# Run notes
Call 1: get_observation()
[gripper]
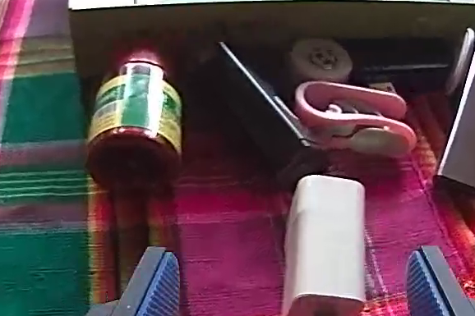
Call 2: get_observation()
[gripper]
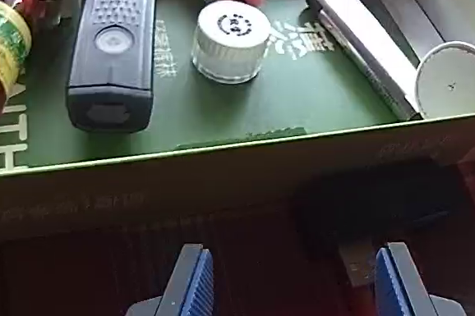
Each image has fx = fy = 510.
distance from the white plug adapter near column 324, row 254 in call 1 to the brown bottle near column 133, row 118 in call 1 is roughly 0.07 m
